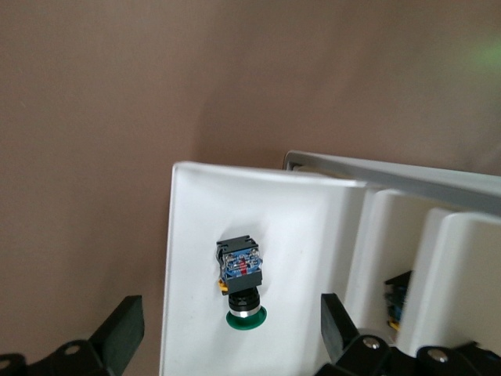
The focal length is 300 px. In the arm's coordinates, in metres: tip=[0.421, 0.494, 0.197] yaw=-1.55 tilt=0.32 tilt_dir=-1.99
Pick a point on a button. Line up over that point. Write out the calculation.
Button: pixel (241, 277)
Spot straight below the gripper: (201, 226)
Error right in the picture ≈ 0.028 m
Error up in the picture ≈ -0.040 m
Picture right, in the arm's axes = (cos(yaw), sin(yaw)) = (cos(-1.55), sin(-1.55)) = (0.021, -1.000)
Picture up, in the arm's axes = (-sin(yaw), cos(yaw)) = (1.000, 0.021)
Move = error right · picture right + error up · picture up = 0.028 · (0.021, -1.000) + (-0.040) · (1.000, 0.021) = (-0.039, -0.029) m
Target = tip + move = (0.421, 0.494) + (-0.039, -0.029) = (0.382, 0.465) m
Distance to move = √((-0.039)² + (-0.029)²) = 0.049 m
Lined up already (within 0.02 m)? 0.049 ≥ 0.02, so no
